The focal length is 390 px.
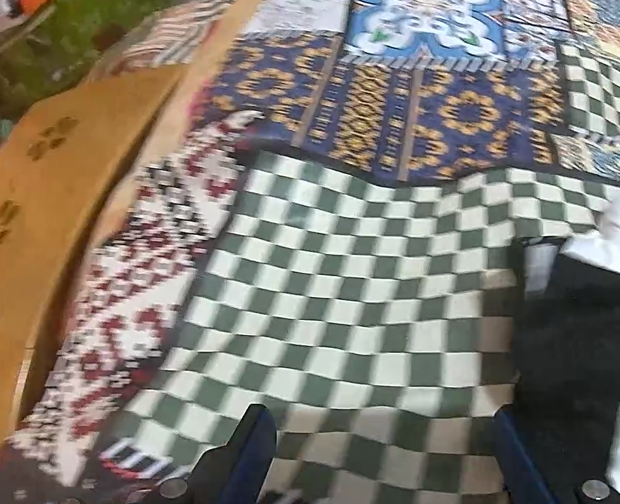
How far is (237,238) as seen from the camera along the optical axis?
22.8 centimetres

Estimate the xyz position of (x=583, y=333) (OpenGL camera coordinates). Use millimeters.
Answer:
(81, -22, -94)

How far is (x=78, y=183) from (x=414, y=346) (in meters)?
0.352

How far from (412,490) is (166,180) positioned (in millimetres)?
224

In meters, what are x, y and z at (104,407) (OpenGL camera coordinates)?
(-0.104, -0.069, -0.161)

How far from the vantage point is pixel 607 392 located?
0.083 m

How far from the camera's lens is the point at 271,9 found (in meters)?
0.342

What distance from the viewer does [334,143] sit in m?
0.250

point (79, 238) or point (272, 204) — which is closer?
point (272, 204)

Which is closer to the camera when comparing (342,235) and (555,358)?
(555,358)

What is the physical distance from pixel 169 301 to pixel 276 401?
0.283ft

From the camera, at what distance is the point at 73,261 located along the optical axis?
11.74 inches

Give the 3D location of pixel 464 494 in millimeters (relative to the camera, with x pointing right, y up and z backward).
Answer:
(51, -83, -107)

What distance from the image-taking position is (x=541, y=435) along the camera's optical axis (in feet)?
0.262

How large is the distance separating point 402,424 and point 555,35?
1.119 ft

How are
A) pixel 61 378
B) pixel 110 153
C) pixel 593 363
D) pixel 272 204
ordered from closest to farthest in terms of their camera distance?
pixel 593 363
pixel 61 378
pixel 272 204
pixel 110 153

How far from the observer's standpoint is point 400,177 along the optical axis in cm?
24.8

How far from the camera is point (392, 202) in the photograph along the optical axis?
236mm

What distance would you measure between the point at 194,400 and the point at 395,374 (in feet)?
0.295

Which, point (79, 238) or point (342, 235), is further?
point (79, 238)

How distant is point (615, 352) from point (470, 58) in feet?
0.872

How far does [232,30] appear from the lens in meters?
0.354

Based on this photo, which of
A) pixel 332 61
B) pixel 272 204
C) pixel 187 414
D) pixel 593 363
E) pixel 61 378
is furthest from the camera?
pixel 332 61
